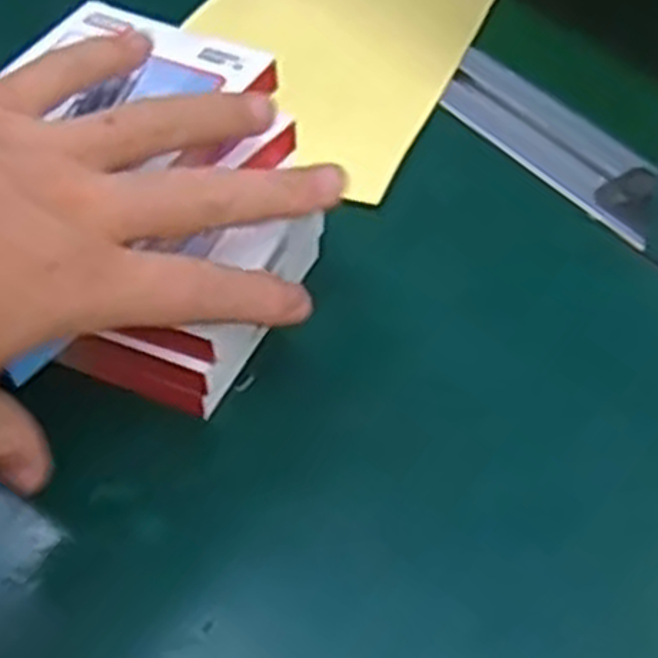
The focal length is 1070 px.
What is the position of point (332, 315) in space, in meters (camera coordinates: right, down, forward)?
(0.001, -0.005, 0.405)

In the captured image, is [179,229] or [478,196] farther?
[478,196]

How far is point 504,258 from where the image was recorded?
1.405 feet

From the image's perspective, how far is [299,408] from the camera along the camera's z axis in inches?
14.87

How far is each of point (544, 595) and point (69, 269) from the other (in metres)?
0.168

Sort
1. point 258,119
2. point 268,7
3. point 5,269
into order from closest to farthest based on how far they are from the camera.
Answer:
point 5,269
point 258,119
point 268,7

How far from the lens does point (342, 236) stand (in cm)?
42.6

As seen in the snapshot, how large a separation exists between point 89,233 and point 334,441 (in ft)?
0.394

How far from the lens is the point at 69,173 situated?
0.296 metres

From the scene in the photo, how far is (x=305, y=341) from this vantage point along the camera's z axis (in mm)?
399

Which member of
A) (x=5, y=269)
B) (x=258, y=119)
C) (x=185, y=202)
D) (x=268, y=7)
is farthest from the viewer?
(x=268, y=7)

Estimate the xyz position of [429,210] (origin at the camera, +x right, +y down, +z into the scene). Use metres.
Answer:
(0.041, -0.049, 0.439)

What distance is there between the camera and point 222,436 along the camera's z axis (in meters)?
0.370

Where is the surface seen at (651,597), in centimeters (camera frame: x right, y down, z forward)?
(9.5, 7.9, 32.1)

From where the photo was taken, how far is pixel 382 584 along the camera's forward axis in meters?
0.328

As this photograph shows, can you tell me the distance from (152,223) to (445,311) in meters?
0.142

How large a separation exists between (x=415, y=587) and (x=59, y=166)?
162mm

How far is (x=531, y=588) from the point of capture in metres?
0.326

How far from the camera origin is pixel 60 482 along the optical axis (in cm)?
35.8

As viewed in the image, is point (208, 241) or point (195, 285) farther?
point (208, 241)

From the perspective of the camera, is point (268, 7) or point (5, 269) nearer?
point (5, 269)

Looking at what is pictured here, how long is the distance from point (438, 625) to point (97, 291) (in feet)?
0.452

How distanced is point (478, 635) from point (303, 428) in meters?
0.094
